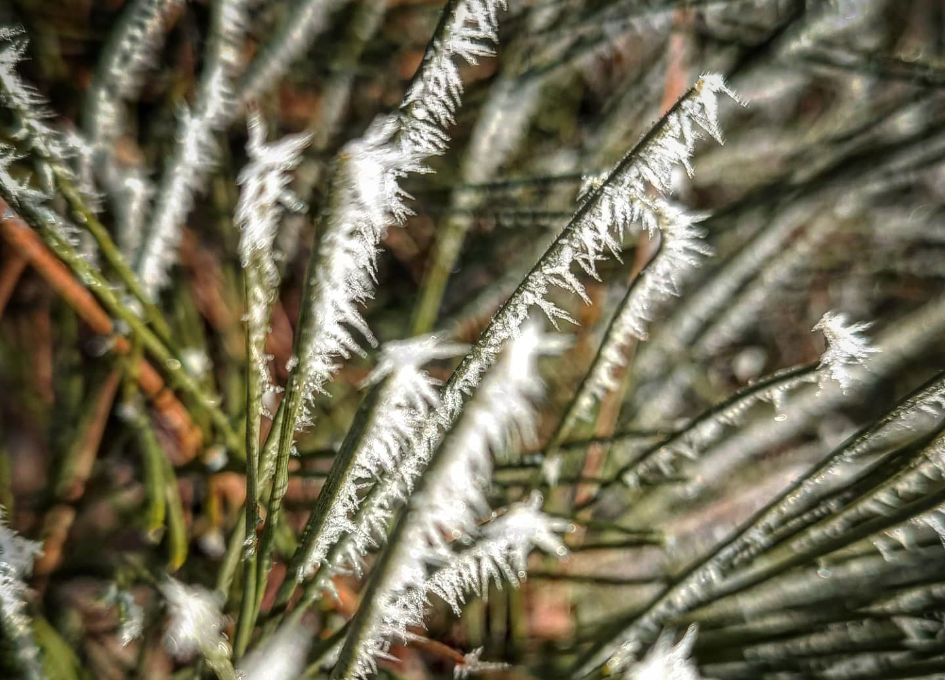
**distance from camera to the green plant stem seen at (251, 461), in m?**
about 0.069 m

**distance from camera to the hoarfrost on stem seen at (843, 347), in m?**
about 0.070 m

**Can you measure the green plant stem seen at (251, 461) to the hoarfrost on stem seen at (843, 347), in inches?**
about 2.0 in

